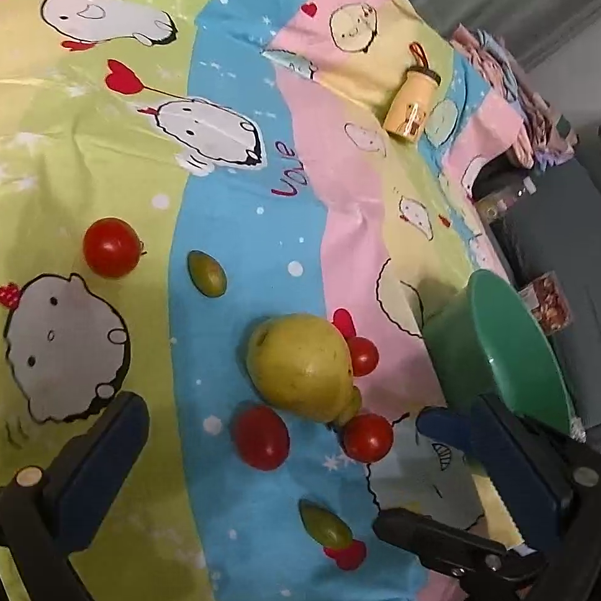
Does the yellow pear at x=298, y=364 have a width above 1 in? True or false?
true
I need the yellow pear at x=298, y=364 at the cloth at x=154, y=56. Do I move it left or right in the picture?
left
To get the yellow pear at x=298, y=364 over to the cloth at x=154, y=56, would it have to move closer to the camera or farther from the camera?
farther
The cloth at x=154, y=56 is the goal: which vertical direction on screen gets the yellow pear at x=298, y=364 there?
up
